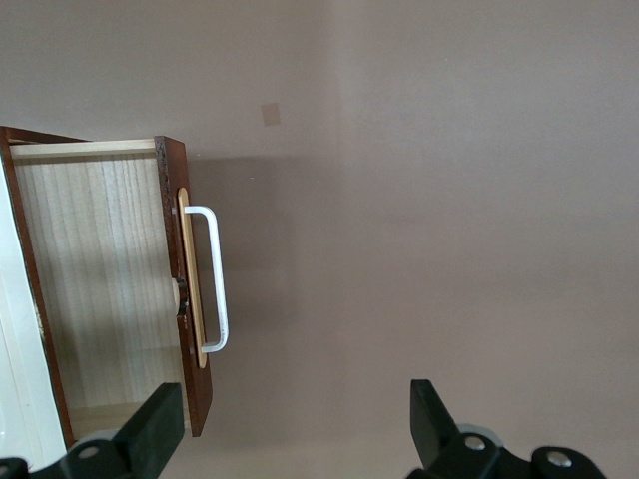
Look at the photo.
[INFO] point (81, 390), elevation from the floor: 145 millimetres
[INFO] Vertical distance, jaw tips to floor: 425 millimetres
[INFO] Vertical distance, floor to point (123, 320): 142 millimetres
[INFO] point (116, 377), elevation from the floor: 142 millimetres
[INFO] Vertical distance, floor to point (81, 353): 145 millimetres
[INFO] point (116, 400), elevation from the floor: 141 millimetres
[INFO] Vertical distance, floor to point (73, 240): 143 millimetres
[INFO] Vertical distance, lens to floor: 576 millimetres
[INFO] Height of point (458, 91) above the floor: 0 millimetres
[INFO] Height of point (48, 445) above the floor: 231 millimetres
